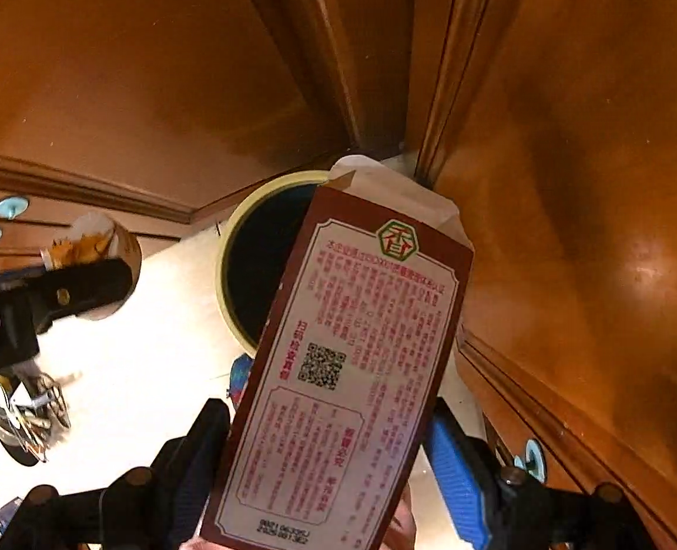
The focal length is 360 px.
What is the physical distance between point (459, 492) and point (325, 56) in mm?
283

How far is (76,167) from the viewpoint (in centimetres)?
24.8

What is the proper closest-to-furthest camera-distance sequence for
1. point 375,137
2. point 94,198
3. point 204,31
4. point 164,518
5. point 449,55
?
point 164,518
point 204,31
point 449,55
point 94,198
point 375,137

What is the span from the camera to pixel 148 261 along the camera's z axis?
2.206ft

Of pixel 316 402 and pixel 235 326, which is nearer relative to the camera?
pixel 316 402

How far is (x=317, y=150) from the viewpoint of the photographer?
443 mm

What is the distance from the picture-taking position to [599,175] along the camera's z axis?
0.114 metres

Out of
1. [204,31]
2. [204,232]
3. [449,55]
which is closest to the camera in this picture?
[204,31]

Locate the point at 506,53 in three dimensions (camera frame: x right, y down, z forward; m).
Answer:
(0.089, -0.119, 0.149)

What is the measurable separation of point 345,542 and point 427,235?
97 millimetres

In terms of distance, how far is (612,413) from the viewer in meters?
0.130

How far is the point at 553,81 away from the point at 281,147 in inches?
12.80

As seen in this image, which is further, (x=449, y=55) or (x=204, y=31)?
(x=449, y=55)

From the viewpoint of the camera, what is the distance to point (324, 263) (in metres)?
0.099

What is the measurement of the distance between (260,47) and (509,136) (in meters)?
0.171

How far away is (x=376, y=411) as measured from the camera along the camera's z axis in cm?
9.5

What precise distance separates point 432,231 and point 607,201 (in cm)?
8.2

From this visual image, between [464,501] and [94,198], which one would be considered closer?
[464,501]

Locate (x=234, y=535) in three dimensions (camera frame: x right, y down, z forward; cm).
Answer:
(-2.9, 7.4, 8.0)

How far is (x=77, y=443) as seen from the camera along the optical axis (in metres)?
0.737

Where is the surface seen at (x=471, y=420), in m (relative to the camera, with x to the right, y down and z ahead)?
(0.246, 0.260, 0.585)

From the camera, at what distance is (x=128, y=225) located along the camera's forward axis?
1.439 ft

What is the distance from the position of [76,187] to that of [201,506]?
33.6cm
